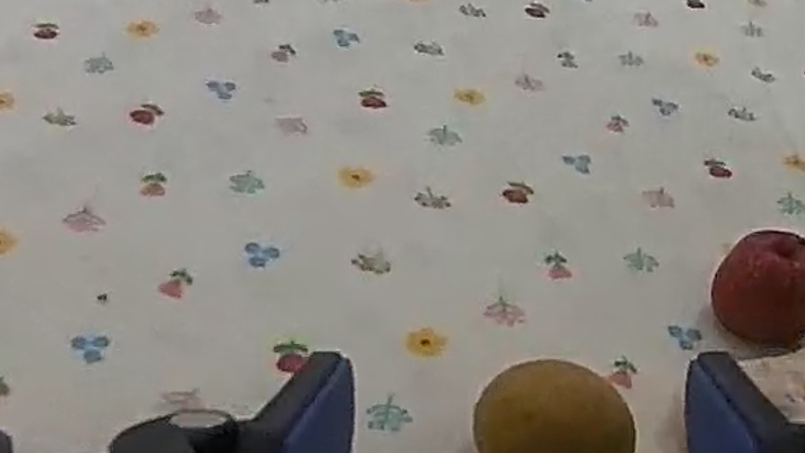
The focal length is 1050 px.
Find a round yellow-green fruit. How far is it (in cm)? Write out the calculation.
Position in the image: (555, 434)
Edge pixels: (474, 437), (635, 437)
Span in pixels = 635 - 474 = 161 px
Real span ~ 2.6 cm
Distance = focal length * real span / span in pixels = 1050 * 2.6 / 161 = 17.0 cm
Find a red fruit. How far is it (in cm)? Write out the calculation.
Position in the image: (773, 283)
Edge pixels: (745, 338), (797, 234)
Span in pixels = sqrt((797 - 745)**2 + (338 - 234)**2) = 116 px
Real span ~ 2.4 cm
Distance = focal length * real span / span in pixels = 1050 * 2.4 / 116 = 21.7 cm
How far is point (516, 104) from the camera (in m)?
0.27
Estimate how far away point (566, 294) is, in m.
0.21
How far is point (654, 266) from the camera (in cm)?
22.7
